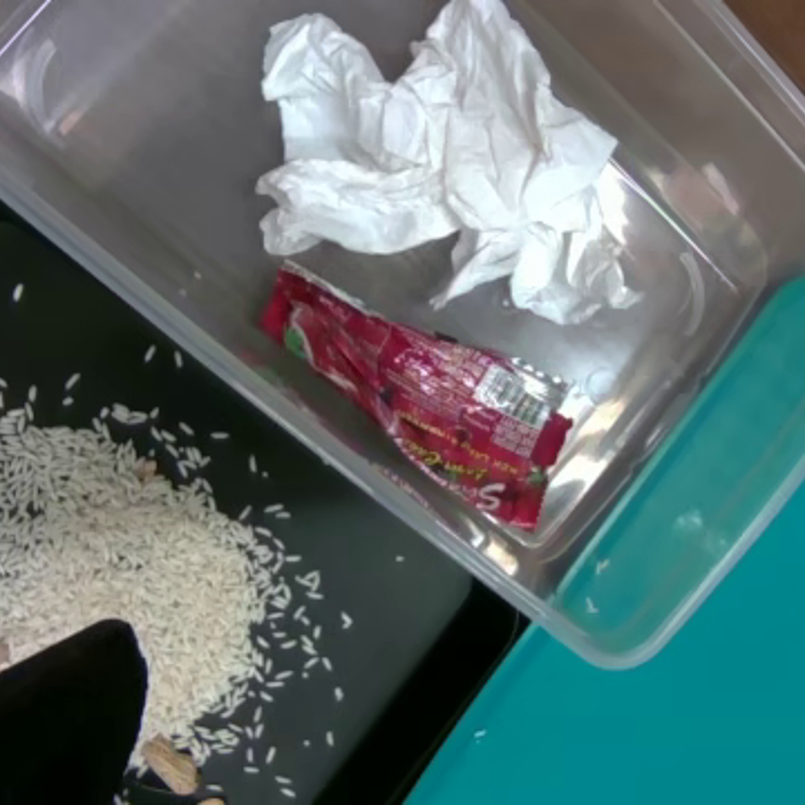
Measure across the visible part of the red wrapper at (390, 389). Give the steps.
True size ≈ 11.8 cm
Edge pixels: (285, 345), (552, 459)
Size in pixels = √((552 − 285)² + (459 − 345)²) = 290 px
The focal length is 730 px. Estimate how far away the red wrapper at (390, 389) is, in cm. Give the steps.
Depth = focal length × true size ÷ size in pixels = 730 × 11.8 ÷ 290 = 29.7 cm
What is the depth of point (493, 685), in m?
0.322
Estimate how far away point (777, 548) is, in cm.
36.2
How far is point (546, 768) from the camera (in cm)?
34.0
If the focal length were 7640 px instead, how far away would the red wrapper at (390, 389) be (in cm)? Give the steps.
Depth = focal length × true size ÷ size in pixels = 7640 × 11.8 ÷ 290 = 310.9 cm
